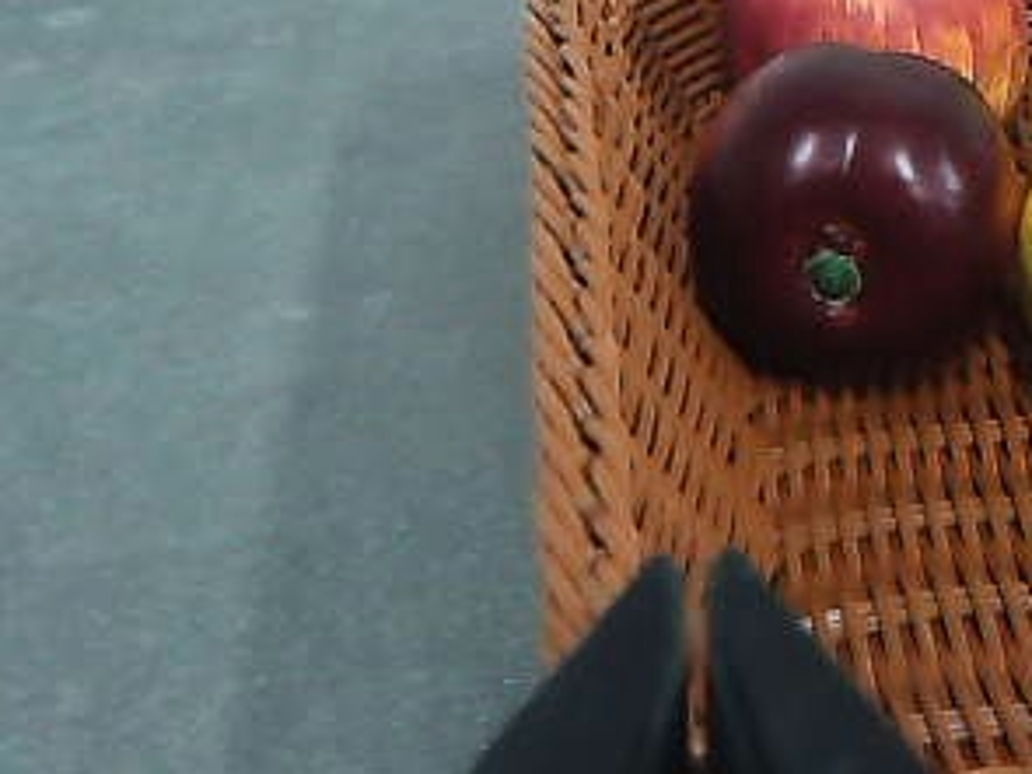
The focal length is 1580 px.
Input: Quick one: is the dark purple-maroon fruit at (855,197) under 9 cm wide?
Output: yep
